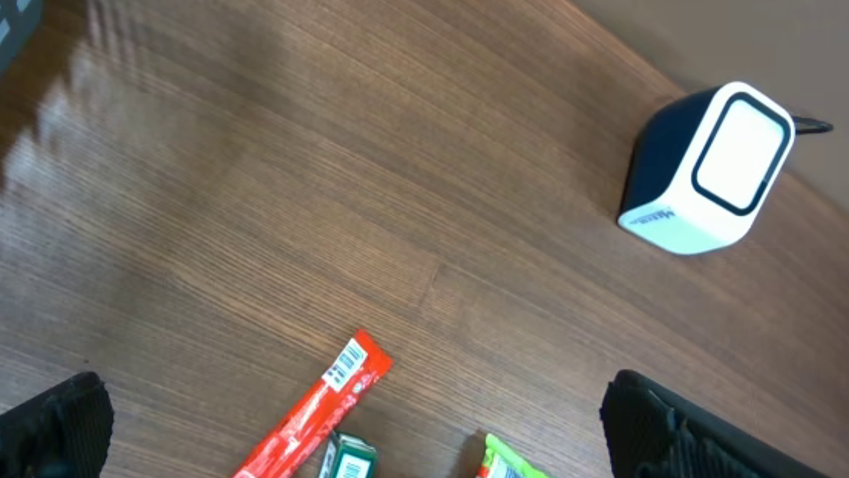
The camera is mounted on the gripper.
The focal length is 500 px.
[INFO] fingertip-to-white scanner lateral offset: 27 cm to the right
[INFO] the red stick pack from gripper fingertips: 24 cm
